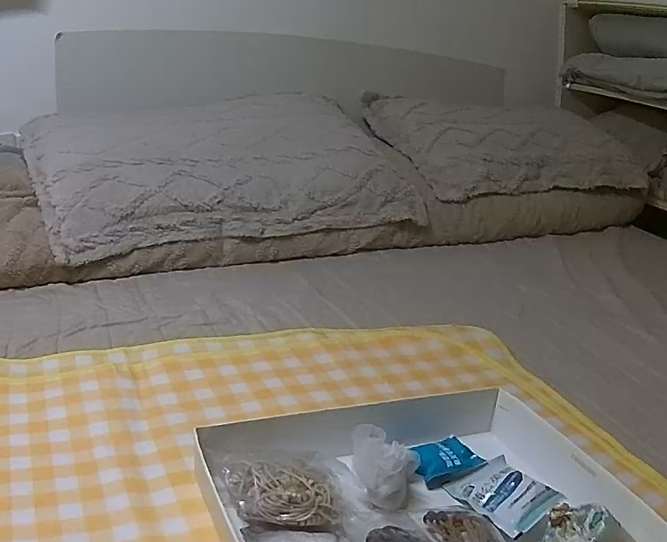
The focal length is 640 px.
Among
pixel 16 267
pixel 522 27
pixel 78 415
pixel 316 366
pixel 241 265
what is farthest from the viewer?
pixel 522 27

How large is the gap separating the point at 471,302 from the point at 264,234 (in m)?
0.370

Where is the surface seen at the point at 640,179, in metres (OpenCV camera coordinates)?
(0.808, -0.272, 1.534)

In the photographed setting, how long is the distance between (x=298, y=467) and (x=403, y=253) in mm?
771

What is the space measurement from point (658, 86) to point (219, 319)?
131.5 cm

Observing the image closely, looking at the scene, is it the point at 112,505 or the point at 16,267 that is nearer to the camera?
the point at 112,505

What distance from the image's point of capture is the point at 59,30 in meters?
1.202

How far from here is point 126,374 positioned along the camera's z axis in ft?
2.229

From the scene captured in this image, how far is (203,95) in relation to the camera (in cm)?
137.9

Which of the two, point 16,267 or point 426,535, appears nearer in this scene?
point 426,535

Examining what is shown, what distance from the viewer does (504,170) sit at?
4.545ft

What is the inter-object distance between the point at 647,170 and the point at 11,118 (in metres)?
1.596

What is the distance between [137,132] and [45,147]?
6.79 inches

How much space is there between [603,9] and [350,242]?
3.919 feet

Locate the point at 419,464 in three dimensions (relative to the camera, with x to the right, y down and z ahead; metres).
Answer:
(0.080, 0.169, 0.550)

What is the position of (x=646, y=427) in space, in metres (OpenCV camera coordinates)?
(0.380, 0.163, 0.682)

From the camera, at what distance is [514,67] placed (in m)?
1.754

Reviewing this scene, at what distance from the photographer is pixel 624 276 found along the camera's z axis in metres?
1.217

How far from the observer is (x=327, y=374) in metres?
0.727

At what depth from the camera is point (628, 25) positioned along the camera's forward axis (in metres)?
1.594

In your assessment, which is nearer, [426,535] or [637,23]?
[426,535]

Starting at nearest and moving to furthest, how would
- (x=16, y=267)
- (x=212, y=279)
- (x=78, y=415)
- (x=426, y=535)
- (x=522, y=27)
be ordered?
(x=426, y=535), (x=78, y=415), (x=16, y=267), (x=212, y=279), (x=522, y=27)

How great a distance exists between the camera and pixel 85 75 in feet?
4.103
